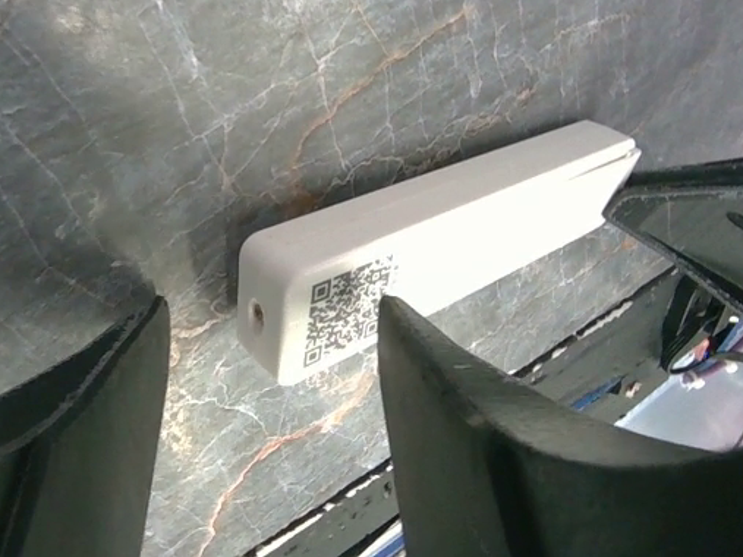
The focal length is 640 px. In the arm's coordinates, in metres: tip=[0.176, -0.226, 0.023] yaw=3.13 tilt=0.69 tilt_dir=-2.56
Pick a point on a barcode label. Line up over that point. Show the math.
Barcode label: at (345, 295)
Spot straight below the gripper: (271, 309)
Error right in the image ~ 0.015 m
Error up in the image ~ 0.003 m
Image right, in the arm's axes = (cos(yaw), sin(yaw)) = (cos(3.13), sin(3.13)) = (-1.000, 0.012)
Image up, in the arm's axes = (-sin(yaw), cos(yaw)) = (-0.012, -1.000)
Move = error right * image right + error up * image up = 0.015 * (-1.000, 0.012) + 0.003 * (-0.012, -1.000) = (-0.015, -0.003) m
Target = tip + move = (0.176, -0.226) + (-0.015, -0.003) = (0.161, -0.229) m
Length of the move = sqrt((-0.015)**2 + (-0.003)**2) = 0.015 m
Lined up already (within 0.02 m)? 0.015 < 0.02, so yes
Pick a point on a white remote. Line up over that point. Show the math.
White remote: at (418, 242)
Spot straight below the gripper: (271, 309)
Error right in the image ~ 0.038 m
Error up in the image ~ 0.009 m
Image right, in the arm's axes = (cos(yaw), sin(yaw)) = (cos(3.13), sin(3.13)) = (-1.000, 0.012)
Image up, in the arm's axes = (-sin(yaw), cos(yaw)) = (-0.012, -1.000)
Move = error right * image right + error up * image up = 0.038 * (-1.000, 0.012) + 0.009 * (-0.012, -1.000) = (-0.038, -0.009) m
Target = tip + move = (0.176, -0.226) + (-0.038, -0.009) = (0.138, -0.235) m
Length of the move = sqrt((-0.038)**2 + (-0.009)**2) = 0.039 m
Lined up already (within 0.02 m)? 0.039 >= 0.02, so no
